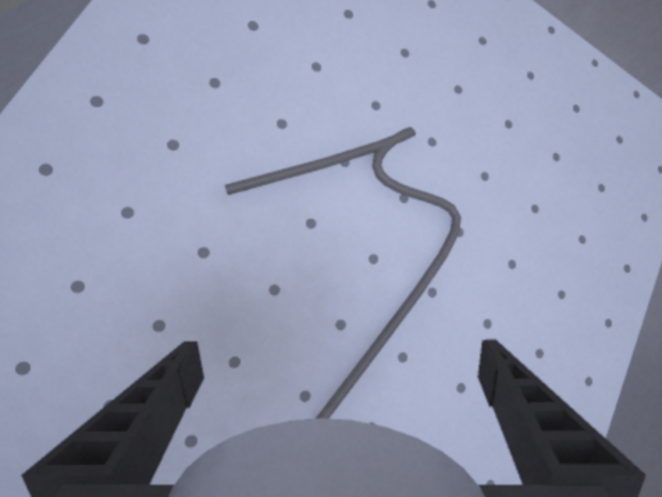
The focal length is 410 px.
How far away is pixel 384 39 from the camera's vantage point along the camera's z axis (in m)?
0.282

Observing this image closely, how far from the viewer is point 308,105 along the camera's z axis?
0.267m

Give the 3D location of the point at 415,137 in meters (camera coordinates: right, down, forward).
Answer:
(0.060, -0.079, 0.282)

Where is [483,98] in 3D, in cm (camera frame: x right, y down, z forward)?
(11.5, -11.3, 29.6)

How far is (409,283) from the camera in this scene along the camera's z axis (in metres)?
0.273

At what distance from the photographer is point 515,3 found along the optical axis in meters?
0.309

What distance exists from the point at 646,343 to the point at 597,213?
0.109 meters

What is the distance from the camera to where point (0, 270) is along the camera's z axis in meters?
0.225

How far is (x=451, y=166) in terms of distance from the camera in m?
0.286

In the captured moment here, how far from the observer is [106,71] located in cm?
24.2

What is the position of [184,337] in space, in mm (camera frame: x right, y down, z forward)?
(-84, 51, 241)

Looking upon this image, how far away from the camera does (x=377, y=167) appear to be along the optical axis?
26.7 centimetres

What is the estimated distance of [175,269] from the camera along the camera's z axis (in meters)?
0.243
